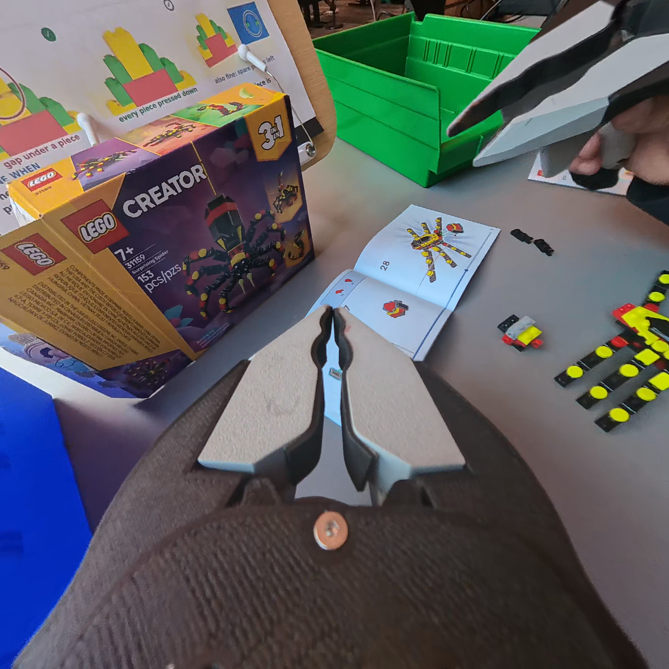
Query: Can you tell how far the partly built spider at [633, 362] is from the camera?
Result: Estimated at 18.9 centimetres.
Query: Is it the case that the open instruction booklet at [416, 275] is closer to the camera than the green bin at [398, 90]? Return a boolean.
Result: true
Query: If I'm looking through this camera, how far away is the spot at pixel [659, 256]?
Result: Around 25.7 centimetres.
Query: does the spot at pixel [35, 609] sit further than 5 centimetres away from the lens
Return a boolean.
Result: true
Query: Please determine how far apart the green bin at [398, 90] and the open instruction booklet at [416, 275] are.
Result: Just about 21.2 centimetres.
